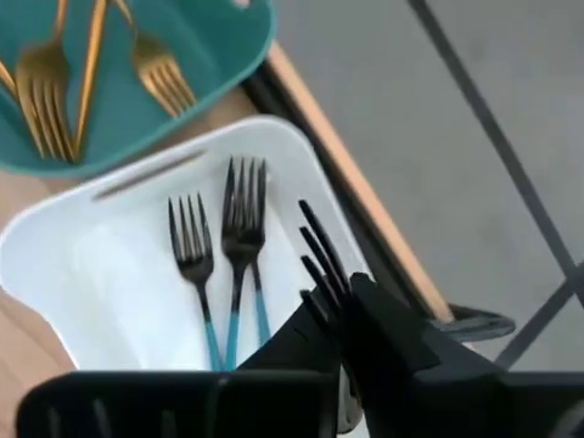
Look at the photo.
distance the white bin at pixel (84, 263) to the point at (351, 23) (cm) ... 127.5
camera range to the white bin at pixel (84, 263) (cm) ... 23.1
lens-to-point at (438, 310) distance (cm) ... 28.4
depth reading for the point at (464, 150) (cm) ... 138.8
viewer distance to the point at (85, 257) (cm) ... 23.1
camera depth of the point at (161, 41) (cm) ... 24.6
